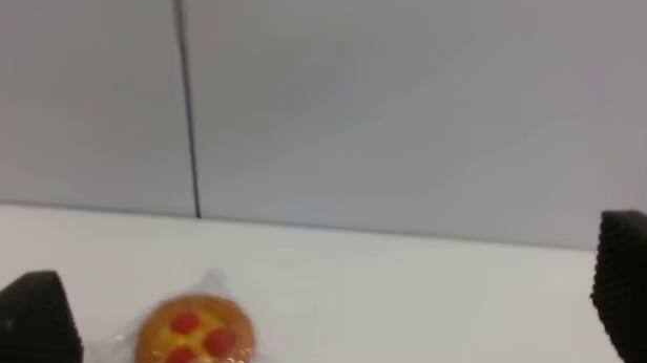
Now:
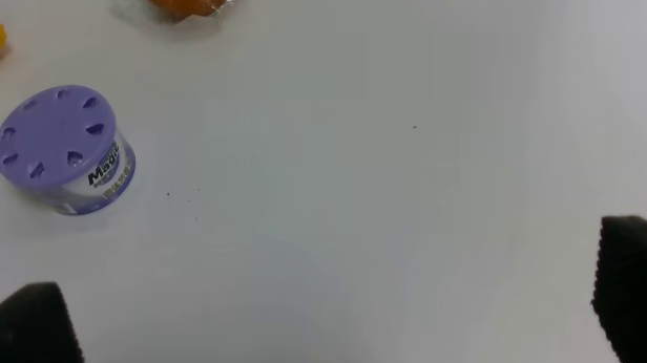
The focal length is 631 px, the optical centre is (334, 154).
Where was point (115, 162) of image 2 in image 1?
out of view
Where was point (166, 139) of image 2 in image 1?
out of view
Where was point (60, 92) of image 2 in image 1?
out of view
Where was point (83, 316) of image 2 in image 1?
out of view
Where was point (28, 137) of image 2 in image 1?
out of view
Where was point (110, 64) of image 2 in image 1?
out of view
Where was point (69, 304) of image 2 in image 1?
out of view
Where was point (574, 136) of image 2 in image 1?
out of view
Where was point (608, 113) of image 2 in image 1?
out of view
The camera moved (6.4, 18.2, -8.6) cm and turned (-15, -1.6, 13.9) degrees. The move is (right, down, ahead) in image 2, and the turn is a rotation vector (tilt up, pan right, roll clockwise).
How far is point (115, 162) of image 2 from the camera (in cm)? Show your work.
Match in image 1: out of view, so can't triangulate
Depth ≈ 42.6 cm
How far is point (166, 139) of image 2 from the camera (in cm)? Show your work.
Match in image 1: out of view, so can't triangulate
Depth ≈ 46.9 cm
